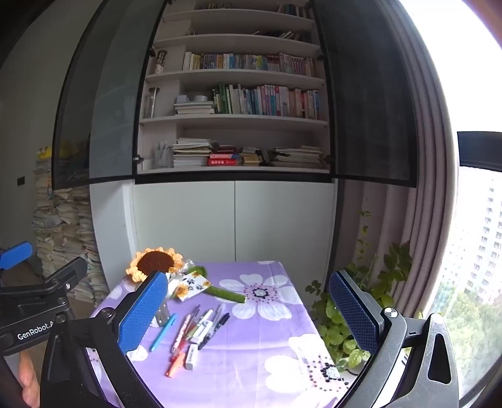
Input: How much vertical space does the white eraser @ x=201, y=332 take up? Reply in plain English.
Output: It stands 1.5 cm high.
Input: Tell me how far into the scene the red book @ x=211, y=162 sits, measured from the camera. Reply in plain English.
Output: Close to 87.8 cm.
